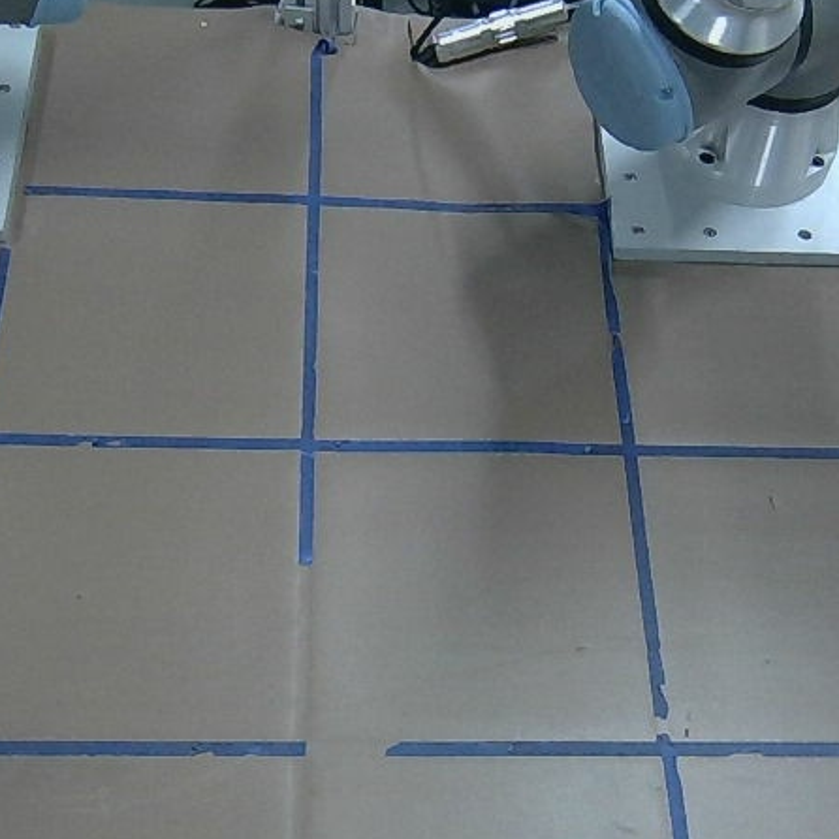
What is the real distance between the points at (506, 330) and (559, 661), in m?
0.29
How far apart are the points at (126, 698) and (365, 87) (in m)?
0.61
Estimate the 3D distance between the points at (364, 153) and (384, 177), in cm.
3.4
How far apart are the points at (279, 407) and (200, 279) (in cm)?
13.8
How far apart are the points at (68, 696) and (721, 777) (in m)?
0.43
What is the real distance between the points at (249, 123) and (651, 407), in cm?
43.7
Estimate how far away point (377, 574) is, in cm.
92.2
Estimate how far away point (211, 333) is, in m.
1.02
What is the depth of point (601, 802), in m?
0.84
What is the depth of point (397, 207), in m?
1.10
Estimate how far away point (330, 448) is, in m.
0.97
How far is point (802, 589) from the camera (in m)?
0.93
